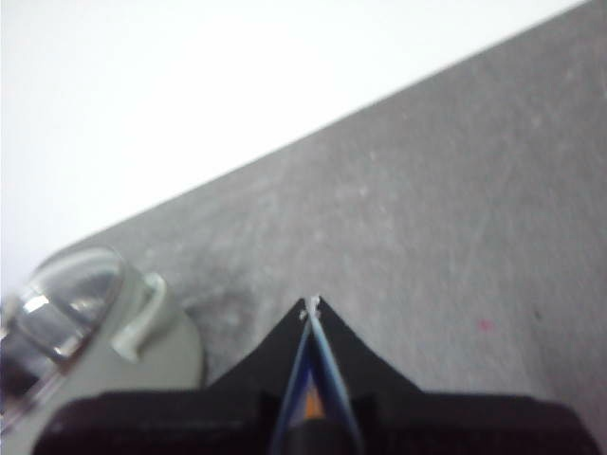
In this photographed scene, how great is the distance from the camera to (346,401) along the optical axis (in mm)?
77

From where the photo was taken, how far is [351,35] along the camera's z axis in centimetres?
69.4

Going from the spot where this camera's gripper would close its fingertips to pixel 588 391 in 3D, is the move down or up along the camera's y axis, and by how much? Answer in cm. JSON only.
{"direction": "down", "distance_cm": 7.3}

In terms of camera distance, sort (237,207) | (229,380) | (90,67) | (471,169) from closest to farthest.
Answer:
(229,380) < (471,169) < (237,207) < (90,67)

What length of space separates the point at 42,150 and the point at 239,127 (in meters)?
0.407

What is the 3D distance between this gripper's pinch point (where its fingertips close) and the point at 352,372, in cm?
4.9

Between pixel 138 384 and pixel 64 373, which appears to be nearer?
pixel 64 373

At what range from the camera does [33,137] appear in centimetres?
84.2

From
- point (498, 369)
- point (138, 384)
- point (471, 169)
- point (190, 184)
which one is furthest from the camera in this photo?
point (190, 184)

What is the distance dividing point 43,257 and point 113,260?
0.793 metres

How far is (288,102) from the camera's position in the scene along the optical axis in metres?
0.771

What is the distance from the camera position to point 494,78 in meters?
0.606

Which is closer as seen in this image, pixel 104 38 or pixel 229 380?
pixel 229 380

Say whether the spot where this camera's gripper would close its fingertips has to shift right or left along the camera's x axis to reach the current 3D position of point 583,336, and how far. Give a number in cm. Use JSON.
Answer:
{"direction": "right", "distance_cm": 17.7}

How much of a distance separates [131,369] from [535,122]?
474 mm

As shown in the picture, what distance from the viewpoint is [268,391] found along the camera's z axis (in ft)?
0.250

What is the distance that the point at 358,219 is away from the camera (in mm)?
507

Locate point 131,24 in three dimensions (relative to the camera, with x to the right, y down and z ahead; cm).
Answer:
(-29.4, -33.1, 70.3)

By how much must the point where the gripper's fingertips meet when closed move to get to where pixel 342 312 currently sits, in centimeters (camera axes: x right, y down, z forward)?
(3.0, 5.5, 26.9)

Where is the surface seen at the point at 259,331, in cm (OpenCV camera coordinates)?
(-5.3, 10.9, 44.2)

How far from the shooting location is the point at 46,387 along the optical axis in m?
0.295

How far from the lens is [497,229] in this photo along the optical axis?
1.264 feet

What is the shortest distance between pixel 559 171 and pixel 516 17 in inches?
15.24

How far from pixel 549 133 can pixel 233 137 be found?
0.548 metres

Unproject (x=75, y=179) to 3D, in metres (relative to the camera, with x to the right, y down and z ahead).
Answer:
(-0.493, -0.098, 0.900)

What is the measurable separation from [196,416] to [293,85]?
29.45 inches

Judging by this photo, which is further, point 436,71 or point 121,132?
point 121,132
